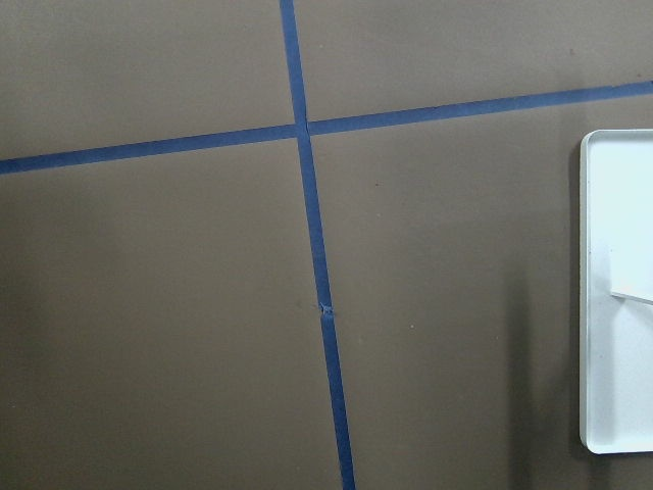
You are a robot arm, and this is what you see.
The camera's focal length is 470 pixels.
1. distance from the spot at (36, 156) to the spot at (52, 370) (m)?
Approximately 0.155 m.
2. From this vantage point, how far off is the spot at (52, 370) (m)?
Approximately 0.347 m.
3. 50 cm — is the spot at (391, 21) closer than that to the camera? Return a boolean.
True
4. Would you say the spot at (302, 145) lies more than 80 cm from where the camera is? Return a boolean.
False
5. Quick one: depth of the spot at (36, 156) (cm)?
Approximately 34.0 cm.
